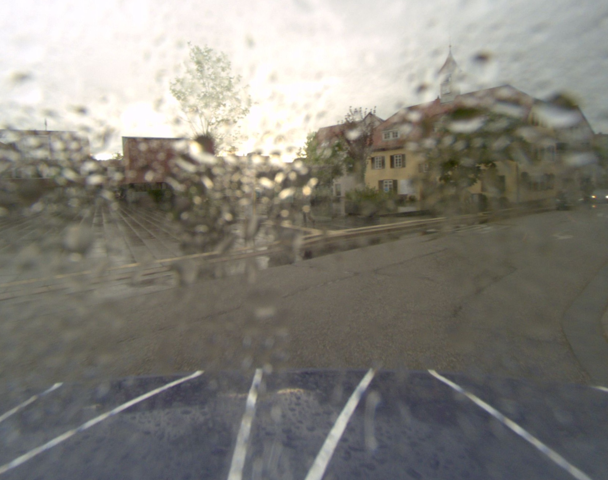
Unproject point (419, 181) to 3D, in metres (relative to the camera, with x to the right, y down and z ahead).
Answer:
(12.76, -6.81, 39.77)

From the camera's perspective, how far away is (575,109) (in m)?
65.8

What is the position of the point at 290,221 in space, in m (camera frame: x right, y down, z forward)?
(-0.80, -0.96, 16.94)

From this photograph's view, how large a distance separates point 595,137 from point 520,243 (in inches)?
3389

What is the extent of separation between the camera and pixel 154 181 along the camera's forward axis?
47745 millimetres

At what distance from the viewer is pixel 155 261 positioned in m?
8.31

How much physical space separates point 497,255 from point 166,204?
1794 inches

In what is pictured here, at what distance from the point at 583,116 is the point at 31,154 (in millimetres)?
101150

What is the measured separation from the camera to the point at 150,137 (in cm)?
4650

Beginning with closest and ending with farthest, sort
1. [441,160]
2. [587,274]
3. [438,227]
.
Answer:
[587,274], [438,227], [441,160]

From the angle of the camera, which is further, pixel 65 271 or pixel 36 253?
pixel 36 253

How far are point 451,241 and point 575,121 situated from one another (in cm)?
7163

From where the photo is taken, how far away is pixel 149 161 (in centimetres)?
4692

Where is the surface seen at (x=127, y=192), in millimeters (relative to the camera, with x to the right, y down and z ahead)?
(-32220, -8584, 56434)

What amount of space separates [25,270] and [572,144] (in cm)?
8236

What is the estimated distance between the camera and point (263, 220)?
1781cm

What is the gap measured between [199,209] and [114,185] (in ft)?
173

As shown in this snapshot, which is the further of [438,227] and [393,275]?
[438,227]

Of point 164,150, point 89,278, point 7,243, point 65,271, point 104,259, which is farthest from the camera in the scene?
point 164,150

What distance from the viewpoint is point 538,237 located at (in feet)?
46.5

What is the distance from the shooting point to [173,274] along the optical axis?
728 centimetres

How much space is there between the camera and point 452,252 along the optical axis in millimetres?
10894

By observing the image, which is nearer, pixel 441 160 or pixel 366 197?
pixel 366 197
